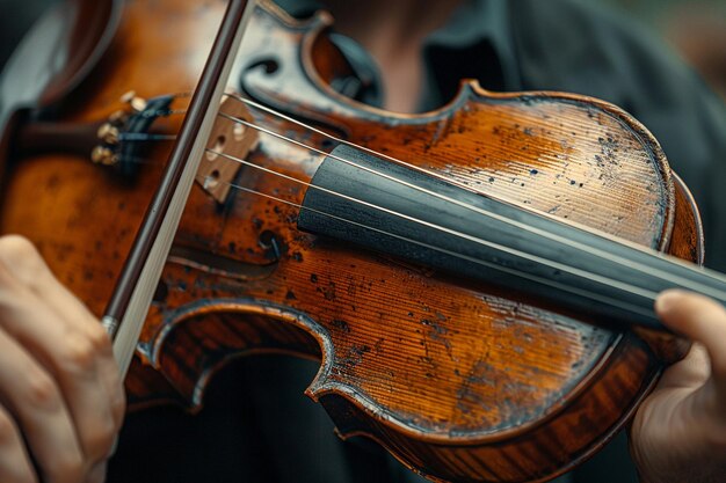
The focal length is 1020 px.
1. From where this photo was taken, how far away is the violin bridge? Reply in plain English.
I'd say 15.4 inches.
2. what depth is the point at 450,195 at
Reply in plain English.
13.6 inches or so.
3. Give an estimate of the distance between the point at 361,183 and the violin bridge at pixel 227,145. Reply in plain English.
Just about 2.5 inches.
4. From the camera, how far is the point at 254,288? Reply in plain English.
I'd say 14.8 inches.
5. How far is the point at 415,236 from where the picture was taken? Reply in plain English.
Looks like 13.4 inches.
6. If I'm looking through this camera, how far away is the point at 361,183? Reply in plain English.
Somewhere near 14.0 inches.
